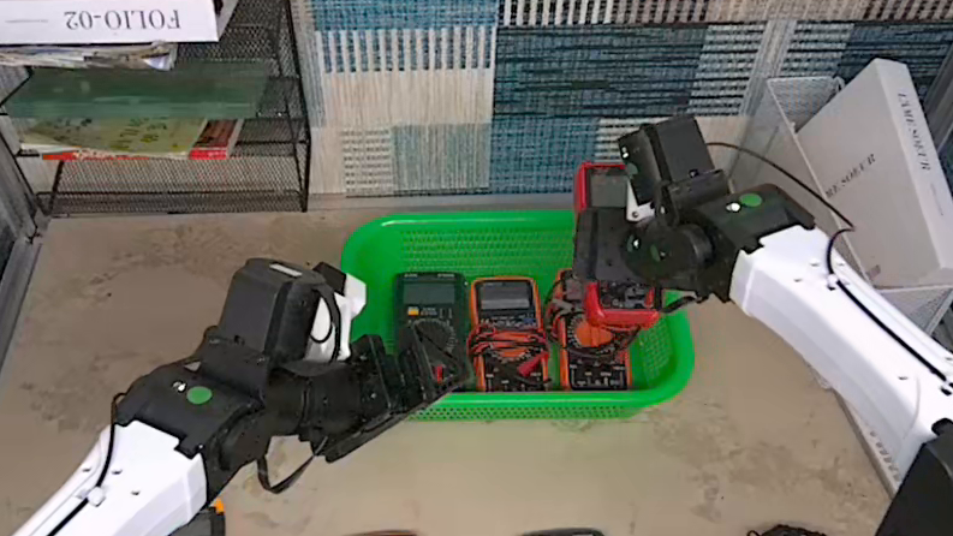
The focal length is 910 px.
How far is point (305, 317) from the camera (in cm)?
63.5
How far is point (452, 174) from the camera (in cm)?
125.1
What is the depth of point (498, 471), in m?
0.981
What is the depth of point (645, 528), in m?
0.936
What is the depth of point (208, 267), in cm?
116.6
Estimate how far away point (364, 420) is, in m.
0.695
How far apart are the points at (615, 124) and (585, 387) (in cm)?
37.8
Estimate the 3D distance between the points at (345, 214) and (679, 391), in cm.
51.5
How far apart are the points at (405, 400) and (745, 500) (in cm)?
46.0
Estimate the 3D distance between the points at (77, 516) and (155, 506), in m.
0.043
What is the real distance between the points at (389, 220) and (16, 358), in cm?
47.2
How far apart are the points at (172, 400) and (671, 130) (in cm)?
41.8
